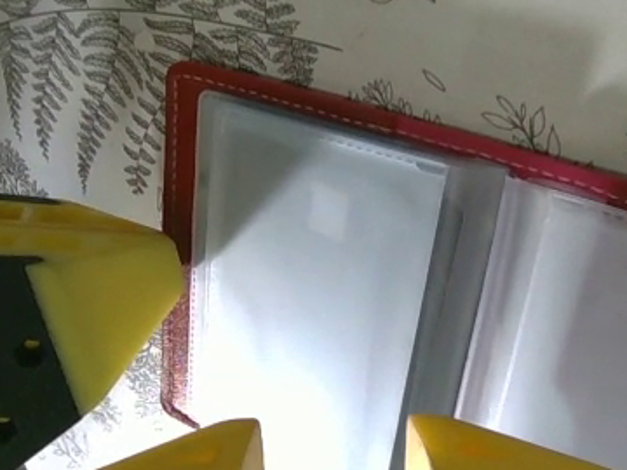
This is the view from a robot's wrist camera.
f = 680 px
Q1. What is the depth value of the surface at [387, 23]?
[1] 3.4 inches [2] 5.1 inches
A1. 2

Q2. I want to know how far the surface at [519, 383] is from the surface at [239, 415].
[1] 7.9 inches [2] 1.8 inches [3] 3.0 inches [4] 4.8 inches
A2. 3

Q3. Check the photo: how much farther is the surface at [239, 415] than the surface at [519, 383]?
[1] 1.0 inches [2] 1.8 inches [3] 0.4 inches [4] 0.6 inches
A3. 2

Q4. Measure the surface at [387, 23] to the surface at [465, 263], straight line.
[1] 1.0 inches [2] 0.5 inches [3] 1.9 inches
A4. 3

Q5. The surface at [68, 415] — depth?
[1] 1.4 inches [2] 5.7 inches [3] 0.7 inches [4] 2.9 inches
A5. 2

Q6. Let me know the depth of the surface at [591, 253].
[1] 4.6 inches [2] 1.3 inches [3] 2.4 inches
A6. 1

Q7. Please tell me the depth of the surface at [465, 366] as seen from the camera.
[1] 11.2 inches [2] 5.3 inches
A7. 2

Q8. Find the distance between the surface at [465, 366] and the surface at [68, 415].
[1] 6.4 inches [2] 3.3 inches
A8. 2

